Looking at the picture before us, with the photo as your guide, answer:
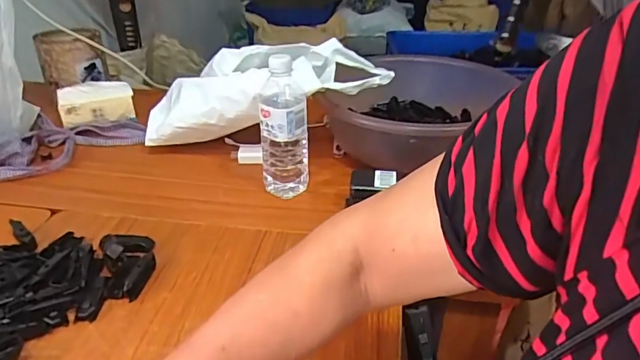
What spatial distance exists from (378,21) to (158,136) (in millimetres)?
1453

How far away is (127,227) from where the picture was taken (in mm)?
652

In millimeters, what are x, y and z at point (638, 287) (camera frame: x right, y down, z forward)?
(133, 45, 196)

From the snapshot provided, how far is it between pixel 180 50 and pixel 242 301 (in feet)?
3.579

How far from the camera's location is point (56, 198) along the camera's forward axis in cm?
70.9

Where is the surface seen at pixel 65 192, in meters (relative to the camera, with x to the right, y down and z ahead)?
(-0.391, 0.020, 0.724)

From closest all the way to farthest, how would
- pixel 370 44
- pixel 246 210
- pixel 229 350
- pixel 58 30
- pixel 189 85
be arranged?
1. pixel 229 350
2. pixel 246 210
3. pixel 189 85
4. pixel 58 30
5. pixel 370 44

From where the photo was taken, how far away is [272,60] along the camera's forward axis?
629 millimetres

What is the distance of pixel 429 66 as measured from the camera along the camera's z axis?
3.110 ft

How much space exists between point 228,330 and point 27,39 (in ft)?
2.969

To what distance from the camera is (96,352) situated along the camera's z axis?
477 mm

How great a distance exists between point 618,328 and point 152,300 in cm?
47.0

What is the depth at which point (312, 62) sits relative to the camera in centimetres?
73.3

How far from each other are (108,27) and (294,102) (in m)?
1.118

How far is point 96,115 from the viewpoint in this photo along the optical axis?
0.906m

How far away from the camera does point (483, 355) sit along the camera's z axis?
32.85 inches

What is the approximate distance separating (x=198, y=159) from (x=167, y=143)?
0.059 m

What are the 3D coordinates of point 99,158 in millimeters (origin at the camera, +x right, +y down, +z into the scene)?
(-385, -38, 821)

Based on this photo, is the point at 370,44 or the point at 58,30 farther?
the point at 370,44

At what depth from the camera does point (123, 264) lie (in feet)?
1.799

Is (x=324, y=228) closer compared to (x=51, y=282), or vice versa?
(x=324, y=228)

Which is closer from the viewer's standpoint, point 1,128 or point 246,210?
point 246,210

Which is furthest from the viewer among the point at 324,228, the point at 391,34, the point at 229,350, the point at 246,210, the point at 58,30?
the point at 391,34
